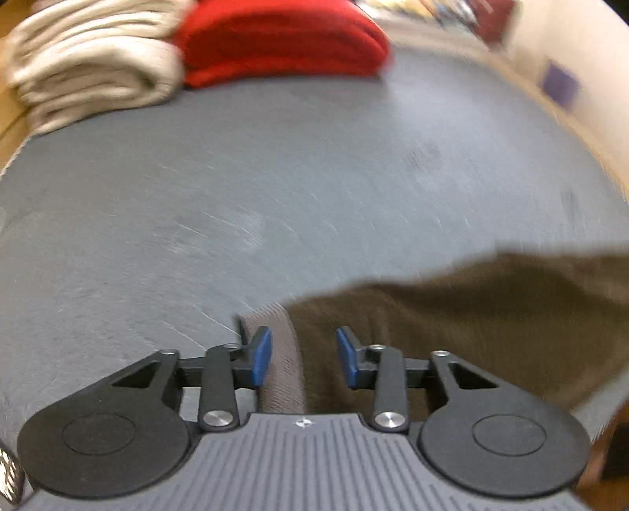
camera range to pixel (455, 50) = 112 centimetres
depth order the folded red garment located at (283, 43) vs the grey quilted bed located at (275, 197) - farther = the folded red garment
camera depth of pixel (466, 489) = 4 centimetres
